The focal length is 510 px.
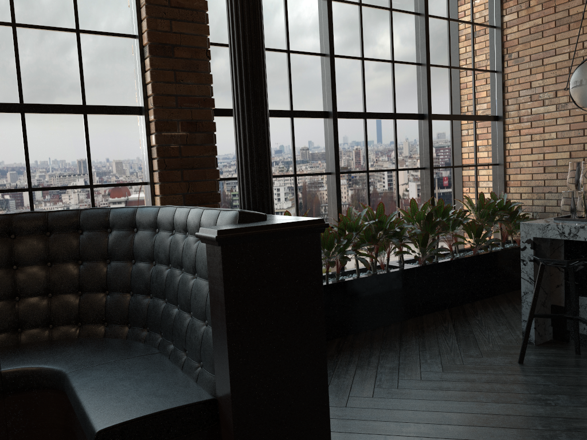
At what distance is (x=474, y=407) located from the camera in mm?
2810

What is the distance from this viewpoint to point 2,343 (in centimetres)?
274

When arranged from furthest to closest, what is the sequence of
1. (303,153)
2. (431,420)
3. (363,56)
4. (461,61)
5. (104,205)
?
(461,61), (363,56), (303,153), (104,205), (431,420)

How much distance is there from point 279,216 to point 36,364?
1.37 meters

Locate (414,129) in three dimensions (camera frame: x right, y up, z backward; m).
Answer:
(1.25, 0.94, -5.26)

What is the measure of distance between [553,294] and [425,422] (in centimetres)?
173

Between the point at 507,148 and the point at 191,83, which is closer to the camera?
the point at 191,83

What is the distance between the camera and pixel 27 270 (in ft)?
9.31

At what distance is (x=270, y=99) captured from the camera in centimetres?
435

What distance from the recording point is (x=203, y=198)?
12.6ft

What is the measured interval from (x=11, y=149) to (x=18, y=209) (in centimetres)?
40

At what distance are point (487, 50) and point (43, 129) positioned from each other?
15.6 ft

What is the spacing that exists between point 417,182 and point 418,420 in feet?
10.1

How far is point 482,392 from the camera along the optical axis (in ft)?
9.78

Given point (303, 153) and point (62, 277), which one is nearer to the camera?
point (62, 277)

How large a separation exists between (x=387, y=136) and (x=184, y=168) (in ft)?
7.32

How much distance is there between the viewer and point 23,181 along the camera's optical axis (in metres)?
3.38

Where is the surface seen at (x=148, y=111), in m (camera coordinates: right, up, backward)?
(-1.06, 0.79, -3.72)

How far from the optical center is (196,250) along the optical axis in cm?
228

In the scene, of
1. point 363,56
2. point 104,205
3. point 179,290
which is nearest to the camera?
point 179,290

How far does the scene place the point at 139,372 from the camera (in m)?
2.23

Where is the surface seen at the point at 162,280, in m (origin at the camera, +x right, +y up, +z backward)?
(-0.67, -0.31, -2.59)

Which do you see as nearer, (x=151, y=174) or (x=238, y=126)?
(x=238, y=126)
